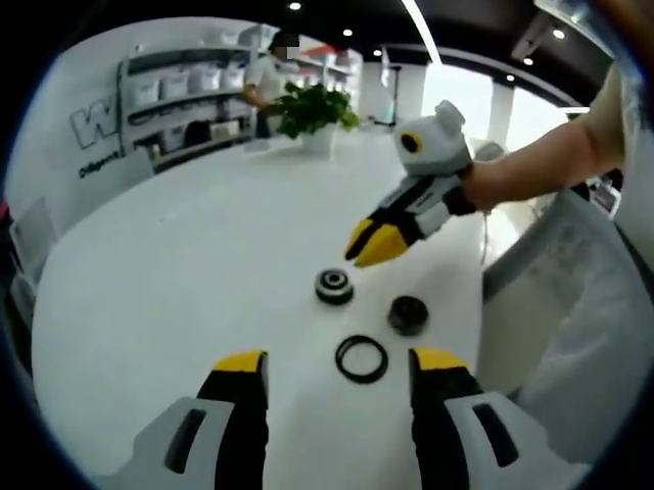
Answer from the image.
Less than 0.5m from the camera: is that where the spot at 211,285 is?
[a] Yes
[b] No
[a]

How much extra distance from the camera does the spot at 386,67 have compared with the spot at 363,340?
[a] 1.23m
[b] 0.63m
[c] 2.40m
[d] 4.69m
[a]

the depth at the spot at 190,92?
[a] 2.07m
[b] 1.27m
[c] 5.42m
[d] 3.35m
[b]

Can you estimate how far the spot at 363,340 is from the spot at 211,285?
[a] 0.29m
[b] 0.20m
[b]

